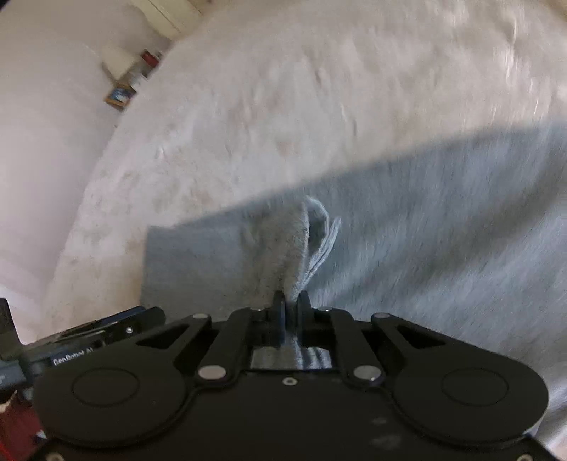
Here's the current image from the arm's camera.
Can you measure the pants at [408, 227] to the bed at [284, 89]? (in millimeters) about 276 millimeters
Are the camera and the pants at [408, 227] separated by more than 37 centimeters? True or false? false
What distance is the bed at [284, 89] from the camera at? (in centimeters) about 33.8 centimeters
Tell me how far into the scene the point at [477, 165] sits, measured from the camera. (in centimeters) about 16.4 centimeters
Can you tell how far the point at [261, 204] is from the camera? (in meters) about 0.264 meters
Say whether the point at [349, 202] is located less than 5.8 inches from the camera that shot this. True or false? false
